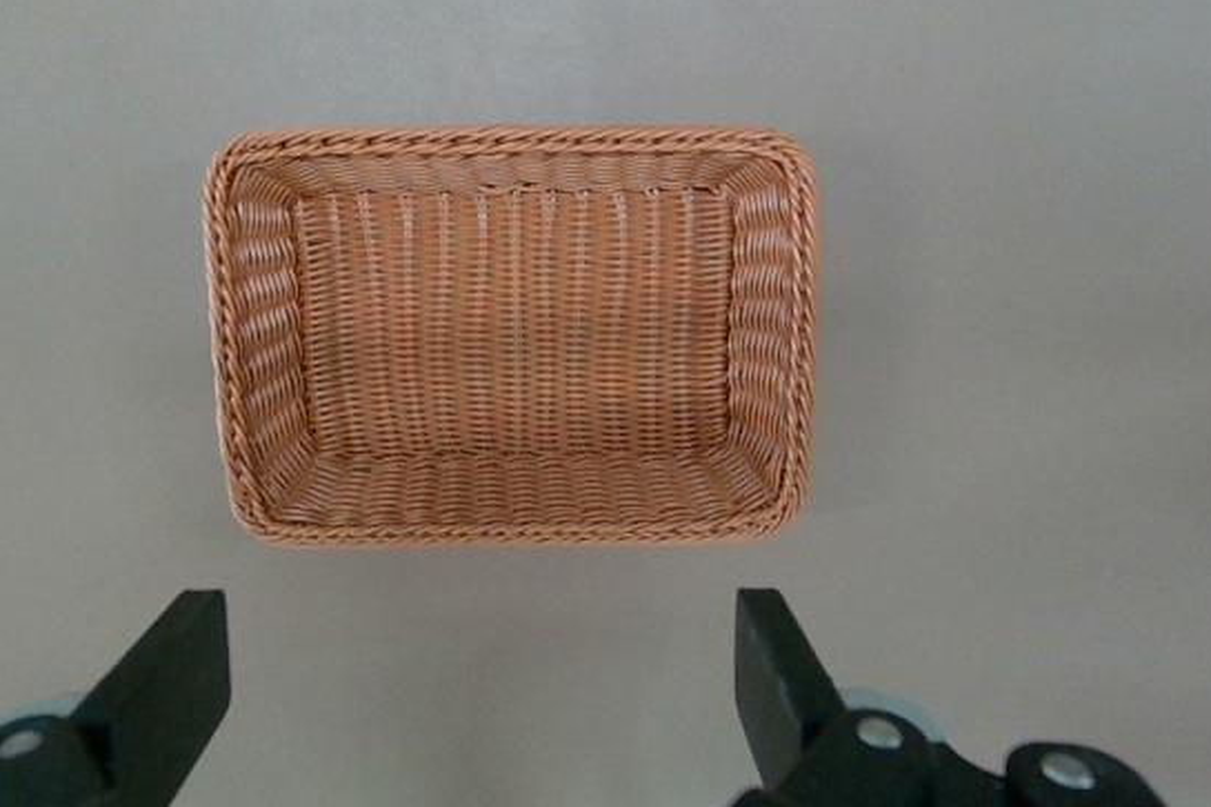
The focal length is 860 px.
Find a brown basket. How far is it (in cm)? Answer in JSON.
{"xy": [494, 334], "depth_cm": 54.5}
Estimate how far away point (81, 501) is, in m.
0.56
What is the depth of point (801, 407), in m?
0.49
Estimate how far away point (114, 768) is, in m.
0.11
